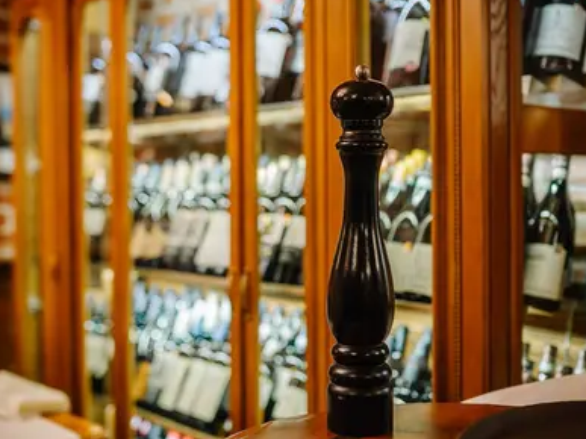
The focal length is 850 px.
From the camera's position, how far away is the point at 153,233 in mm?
2918

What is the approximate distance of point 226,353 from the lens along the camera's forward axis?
2685mm

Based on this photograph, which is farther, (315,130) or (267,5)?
(267,5)

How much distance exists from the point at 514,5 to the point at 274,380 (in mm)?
1229

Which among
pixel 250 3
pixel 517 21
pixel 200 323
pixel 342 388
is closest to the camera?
pixel 342 388

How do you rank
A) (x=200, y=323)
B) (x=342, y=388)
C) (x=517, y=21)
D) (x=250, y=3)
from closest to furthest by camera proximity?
(x=342, y=388) → (x=517, y=21) → (x=250, y=3) → (x=200, y=323)

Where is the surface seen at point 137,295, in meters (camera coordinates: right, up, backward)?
(-0.53, -0.26, -2.94)

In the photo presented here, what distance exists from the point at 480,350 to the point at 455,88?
1.77ft

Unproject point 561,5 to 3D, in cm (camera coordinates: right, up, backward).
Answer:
(63, 51, -202)

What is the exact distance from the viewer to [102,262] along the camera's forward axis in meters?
3.23

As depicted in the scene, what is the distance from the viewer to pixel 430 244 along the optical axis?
190 cm

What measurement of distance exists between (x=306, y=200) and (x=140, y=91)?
1.07 metres

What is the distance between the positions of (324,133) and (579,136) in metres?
0.59

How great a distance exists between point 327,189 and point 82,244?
1387 millimetres

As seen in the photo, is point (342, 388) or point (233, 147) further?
point (233, 147)

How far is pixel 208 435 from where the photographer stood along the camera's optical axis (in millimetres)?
2698

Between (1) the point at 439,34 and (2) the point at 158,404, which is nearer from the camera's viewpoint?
(1) the point at 439,34

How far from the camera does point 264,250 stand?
7.87 ft

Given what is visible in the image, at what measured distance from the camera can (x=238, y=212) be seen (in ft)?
7.80

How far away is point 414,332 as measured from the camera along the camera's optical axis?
2.00m

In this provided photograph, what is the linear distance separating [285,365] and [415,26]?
1.00m

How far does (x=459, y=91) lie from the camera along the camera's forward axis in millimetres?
1757

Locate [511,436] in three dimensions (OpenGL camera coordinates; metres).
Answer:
(0.23, -0.23, -0.90)
